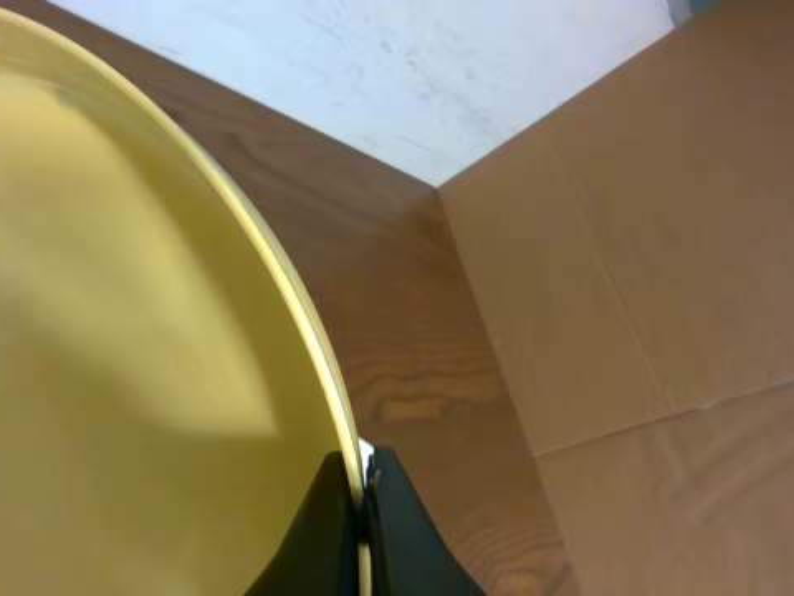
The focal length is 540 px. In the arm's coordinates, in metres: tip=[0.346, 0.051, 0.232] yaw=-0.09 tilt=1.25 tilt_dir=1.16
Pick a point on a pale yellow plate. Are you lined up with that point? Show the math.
Pale yellow plate: pixel (38, 333)
Spot straight below the gripper: (254, 525)
Offset right in the picture ≈ -0.048 m
Offset up in the picture ≈ 0.035 m
Picture right, in the arm's axes = (cos(yaw), sin(yaw)) = (cos(-0.09), sin(-0.09)) = (0.996, -0.090)
Picture up, in the arm's axes = (-sin(yaw), cos(yaw)) = (0.090, 0.996)
Move = offset right * picture right + offset up * picture up = -0.048 * (0.996, -0.090) + 0.035 * (0.090, 0.996) = (-0.045, 0.039) m
Goal = tip + move = (0.346, 0.051) + (-0.045, 0.039) = (0.301, 0.090) m
Length of the move = sqrt((-0.045)^2 + 0.039^2) = 0.060 m
Lined up (within 0.02 m)? 0.060 >= 0.02, so no
